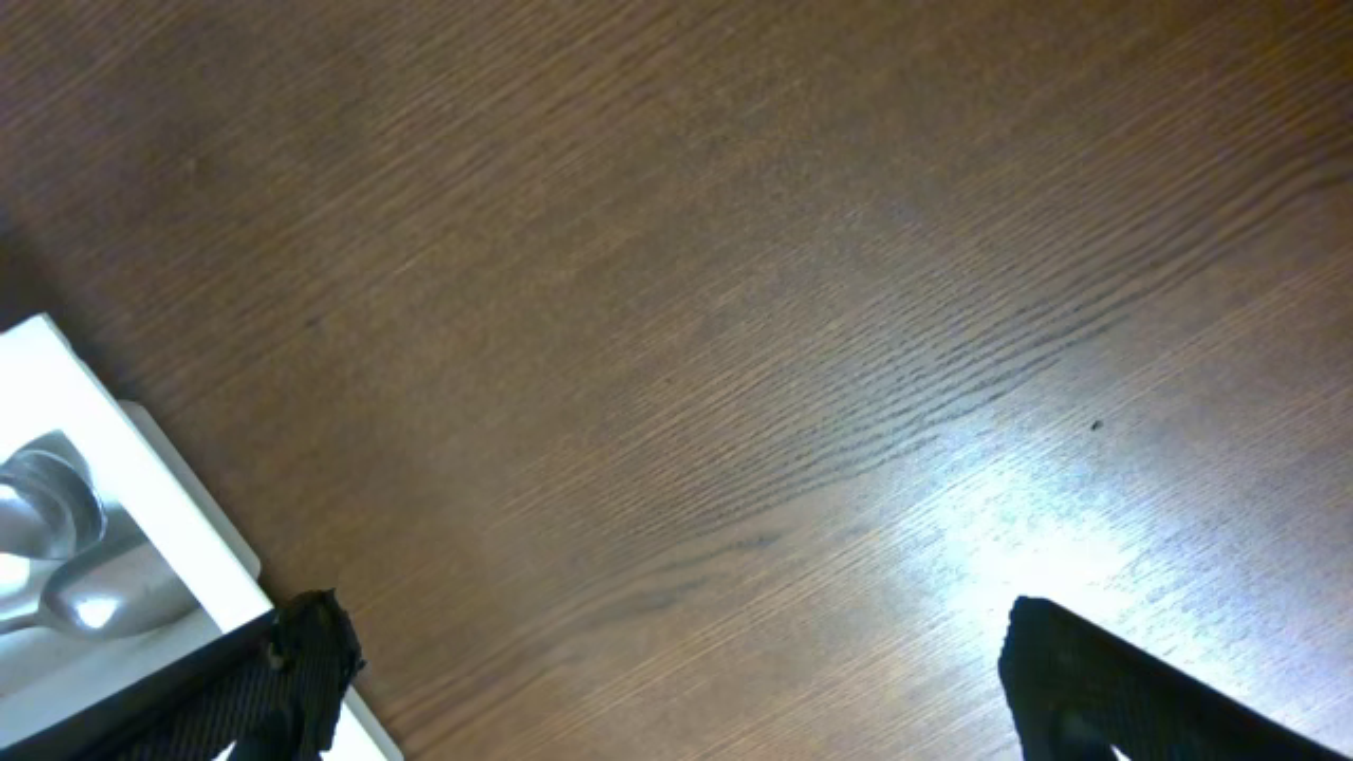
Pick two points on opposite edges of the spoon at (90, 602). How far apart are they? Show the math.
Real size ≈ 3.2 cm
Opposite edges: (70, 561), (109, 639)
Size in pixels = √((109 - 70)² + (639 - 561)²) = 87 px
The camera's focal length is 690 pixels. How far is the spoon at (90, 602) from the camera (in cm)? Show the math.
Distance = focal length · real size / size in pixels = 690 · 3.2 / 87 = 25.4 cm
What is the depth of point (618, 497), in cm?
27.4
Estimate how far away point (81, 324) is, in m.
0.246
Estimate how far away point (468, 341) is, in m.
0.257
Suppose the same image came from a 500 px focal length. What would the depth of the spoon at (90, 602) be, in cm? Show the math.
Distance = focal length · real size / size in pixels = 500 · 3.2 / 87 = 18.4 cm
